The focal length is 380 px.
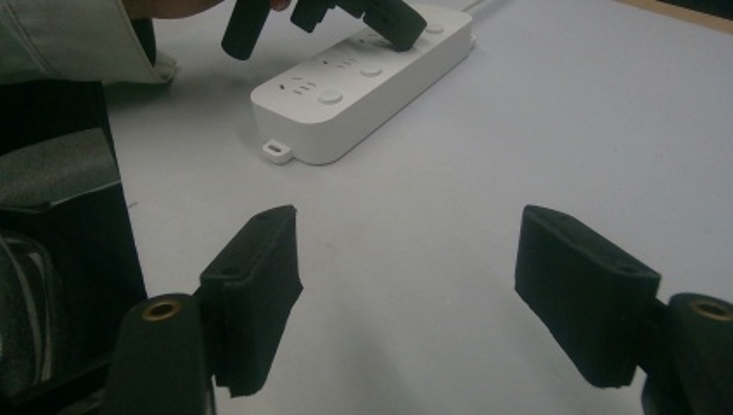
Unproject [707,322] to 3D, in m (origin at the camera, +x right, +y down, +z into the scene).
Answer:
(0.056, 0.019, 0.062)

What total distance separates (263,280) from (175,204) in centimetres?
17.2

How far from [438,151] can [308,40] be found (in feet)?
0.689

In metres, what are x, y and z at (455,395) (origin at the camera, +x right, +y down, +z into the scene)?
(0.034, 0.071, 0.141)

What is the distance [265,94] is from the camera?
0.792 feet

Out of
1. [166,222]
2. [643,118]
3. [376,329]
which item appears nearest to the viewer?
[376,329]

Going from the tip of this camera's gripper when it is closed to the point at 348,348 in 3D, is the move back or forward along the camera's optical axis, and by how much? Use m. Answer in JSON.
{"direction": "forward", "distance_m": 0.043}

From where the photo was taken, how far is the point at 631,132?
0.248 metres

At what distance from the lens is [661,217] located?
197 millimetres

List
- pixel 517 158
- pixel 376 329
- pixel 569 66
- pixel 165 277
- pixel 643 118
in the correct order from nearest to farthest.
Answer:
1. pixel 376 329
2. pixel 165 277
3. pixel 517 158
4. pixel 643 118
5. pixel 569 66

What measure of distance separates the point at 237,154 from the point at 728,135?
1.047ft

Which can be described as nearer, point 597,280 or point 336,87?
point 597,280

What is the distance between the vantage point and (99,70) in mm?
269

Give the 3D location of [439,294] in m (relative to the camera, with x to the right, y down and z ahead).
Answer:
(0.034, 0.040, 0.171)

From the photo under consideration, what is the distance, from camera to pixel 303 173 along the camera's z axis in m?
0.233

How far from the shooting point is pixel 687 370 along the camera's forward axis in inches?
2.25

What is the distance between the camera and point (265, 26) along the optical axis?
401 millimetres

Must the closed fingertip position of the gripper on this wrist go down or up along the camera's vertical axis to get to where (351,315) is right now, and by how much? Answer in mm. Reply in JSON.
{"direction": "down", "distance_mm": 41}

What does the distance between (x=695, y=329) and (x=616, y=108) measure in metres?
0.259

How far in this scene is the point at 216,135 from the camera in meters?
0.265

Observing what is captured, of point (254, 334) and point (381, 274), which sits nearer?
point (254, 334)

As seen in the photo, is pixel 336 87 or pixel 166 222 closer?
pixel 166 222

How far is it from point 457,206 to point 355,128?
0.082 metres

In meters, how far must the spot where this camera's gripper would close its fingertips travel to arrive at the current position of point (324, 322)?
0.073

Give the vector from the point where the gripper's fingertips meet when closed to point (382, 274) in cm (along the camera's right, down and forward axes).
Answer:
(-0.1, 2.5, 6.8)

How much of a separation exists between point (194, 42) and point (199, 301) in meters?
0.391

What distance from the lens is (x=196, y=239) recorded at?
20.0 centimetres
